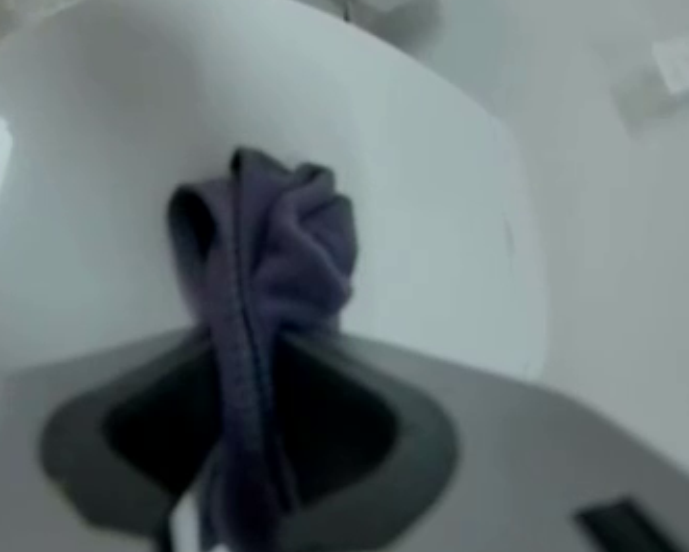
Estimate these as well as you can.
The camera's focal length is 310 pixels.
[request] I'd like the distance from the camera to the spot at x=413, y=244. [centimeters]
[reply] The spot at x=413, y=244 lies at roughly 21.9 centimeters from the camera.
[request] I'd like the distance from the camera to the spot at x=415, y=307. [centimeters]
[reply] The spot at x=415, y=307 lies at roughly 22.0 centimeters from the camera.
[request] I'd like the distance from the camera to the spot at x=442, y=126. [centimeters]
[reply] The spot at x=442, y=126 lies at roughly 27.7 centimeters from the camera.
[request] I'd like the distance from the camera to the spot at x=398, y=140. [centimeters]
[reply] The spot at x=398, y=140 lies at roughly 21.3 centimeters from the camera.
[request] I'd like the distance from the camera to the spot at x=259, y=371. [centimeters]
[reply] The spot at x=259, y=371 lies at roughly 10.6 centimeters from the camera.
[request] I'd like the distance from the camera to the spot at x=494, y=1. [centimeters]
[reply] The spot at x=494, y=1 lies at roughly 59.1 centimeters from the camera.
